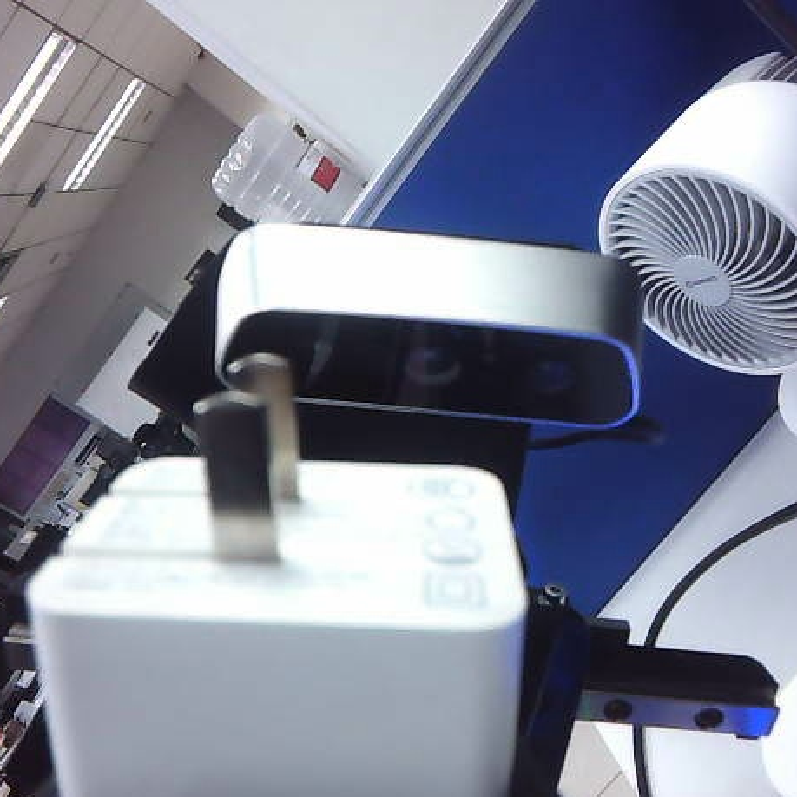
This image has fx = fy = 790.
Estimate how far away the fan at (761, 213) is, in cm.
55.0
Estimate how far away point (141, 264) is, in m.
6.245
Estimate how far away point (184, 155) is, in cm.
610.3
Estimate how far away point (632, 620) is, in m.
0.718
